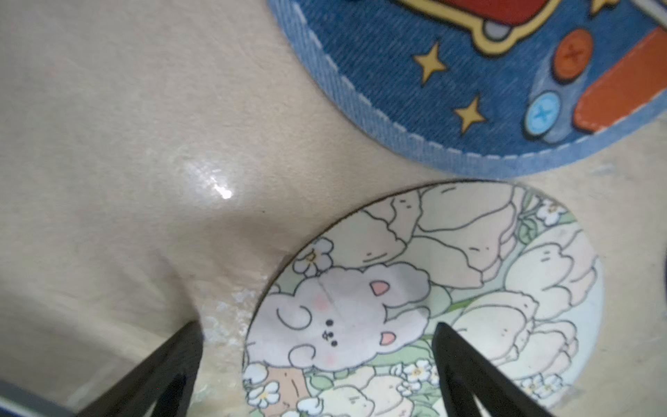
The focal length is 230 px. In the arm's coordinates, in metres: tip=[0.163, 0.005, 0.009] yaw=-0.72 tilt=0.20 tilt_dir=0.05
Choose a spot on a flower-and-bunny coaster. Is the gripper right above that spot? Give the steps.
Flower-and-bunny coaster: at (433, 295)
Going straight down, the gripper lands at: (326, 335)
Gap right in the picture ≈ 0.043 m
Gap up in the picture ≈ 0.015 m
Picture right, in the arm's axes = (cos(yaw), sin(yaw)) = (cos(-0.72), sin(-0.72)) = (0.752, -0.659)
Picture up, in the arm's axes = (-sin(yaw), cos(yaw)) = (0.659, 0.752)
Move = gap right * picture right + gap up * picture up = 0.043 * (0.752, -0.659) + 0.015 * (0.659, 0.752) = (0.042, -0.017) m
New position = tip + move = (0.163, 0.005) + (0.042, -0.017) = (0.205, -0.012) m
Distance to move = sqrt(0.042^2 + (-0.017)^2) = 0.045 m
Lined up (within 0.02 m)? 0.045 >= 0.02, so no
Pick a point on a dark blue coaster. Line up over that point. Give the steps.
Dark blue coaster: at (487, 90)
Going straight down, the gripper lands at: (326, 335)
Gap right in the picture ≈ 0.046 m
Gap up in the picture ≈ 0.086 m
Picture right, in the arm's axes = (cos(yaw), sin(yaw)) = (cos(-0.72), sin(-0.72)) = (0.752, -0.659)
Picture up, in the arm's axes = (-sin(yaw), cos(yaw)) = (0.659, 0.752)
Move = gap right * picture right + gap up * picture up = 0.046 * (0.752, -0.659) + 0.086 * (0.659, 0.752) = (0.091, 0.034) m
New position = tip + move = (0.163, 0.005) + (0.091, 0.034) = (0.254, 0.039) m
Distance to move = sqrt(0.091^2 + 0.034^2) = 0.097 m
Lined up before moving (within 0.02 m)? 0.097 >= 0.02, so no
